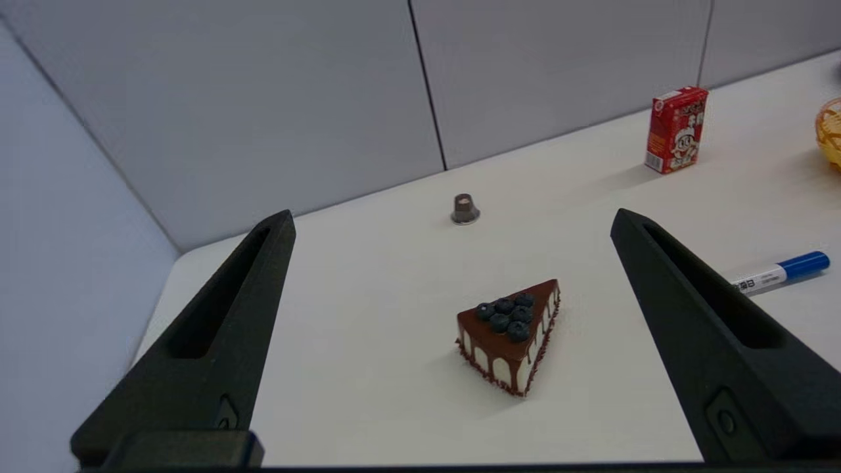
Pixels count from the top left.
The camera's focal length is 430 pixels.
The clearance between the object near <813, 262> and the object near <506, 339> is 6 in.
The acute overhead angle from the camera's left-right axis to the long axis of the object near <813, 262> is 10 deg.
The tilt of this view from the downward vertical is 54 deg.
